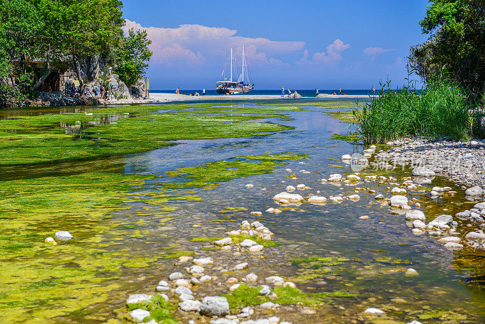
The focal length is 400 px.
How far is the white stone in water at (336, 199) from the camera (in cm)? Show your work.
Edges: (328, 199), (343, 199)
Physical size ~ 29.0 cm
Apparent size = 343 - 328 = 15 px
Distance = focal length * physical size / apparent size = 400 * 29.0 / 15 = 773.3 cm
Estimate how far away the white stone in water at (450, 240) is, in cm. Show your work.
Edges: (438, 239), (461, 239)
Physical size ~ 32.1 cm
Apparent size = 461 - 438 = 23 px
Distance = focal length * physical size / apparent size = 400 * 32.1 / 23 = 558.3 cm
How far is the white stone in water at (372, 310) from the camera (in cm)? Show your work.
Edges: (364, 311), (384, 311)
Physical size ~ 18.8 cm
Apparent size = 384 - 364 = 20 px
Distance = focal length * physical size / apparent size = 400 * 18.8 / 20 = 376.0 cm
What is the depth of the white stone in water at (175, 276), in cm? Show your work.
Edges: (168, 277), (183, 274)
Physical size ~ 15.9 cm
Apparent size = sqrt((183 - 168)**2 + (277 - 274)**2) = 15 px
Distance = focal length * physical size / apparent size = 400 * 15.9 / 15 = 424.0 cm
